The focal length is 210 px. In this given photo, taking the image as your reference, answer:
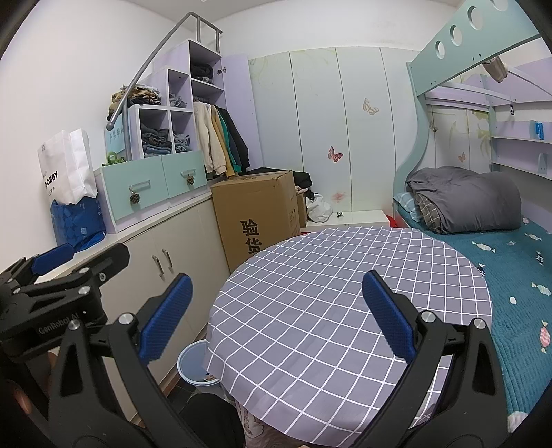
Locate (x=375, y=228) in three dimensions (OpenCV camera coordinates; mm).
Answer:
(300, 48, 603)

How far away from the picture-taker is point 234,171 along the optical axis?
1433 millimetres

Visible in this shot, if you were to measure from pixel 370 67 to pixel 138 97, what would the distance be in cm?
169.5

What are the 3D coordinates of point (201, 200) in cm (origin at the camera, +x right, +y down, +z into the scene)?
(-43.8, -7.4, 118.1)

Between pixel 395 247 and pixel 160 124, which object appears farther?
pixel 160 124

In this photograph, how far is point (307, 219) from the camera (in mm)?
1649

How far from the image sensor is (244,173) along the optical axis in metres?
1.609

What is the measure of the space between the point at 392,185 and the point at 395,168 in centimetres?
14.3

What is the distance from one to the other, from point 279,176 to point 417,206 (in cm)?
99.7

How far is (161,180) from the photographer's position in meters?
0.988

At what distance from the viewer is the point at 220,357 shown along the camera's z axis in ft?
0.831

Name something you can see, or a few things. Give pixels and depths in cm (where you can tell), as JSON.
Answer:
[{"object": "grey checked cloth", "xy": [345, 303], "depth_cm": 33.0}, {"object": "folded grey quilt", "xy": [469, 203]}]

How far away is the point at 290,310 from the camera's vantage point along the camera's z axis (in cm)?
33.8

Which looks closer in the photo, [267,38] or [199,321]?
[199,321]

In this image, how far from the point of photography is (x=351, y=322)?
0.284 m

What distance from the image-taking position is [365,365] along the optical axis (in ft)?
0.662

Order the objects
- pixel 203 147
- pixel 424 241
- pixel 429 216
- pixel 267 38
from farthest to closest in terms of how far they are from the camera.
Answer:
pixel 267 38 > pixel 203 147 > pixel 429 216 > pixel 424 241

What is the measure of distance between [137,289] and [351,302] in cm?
80.6
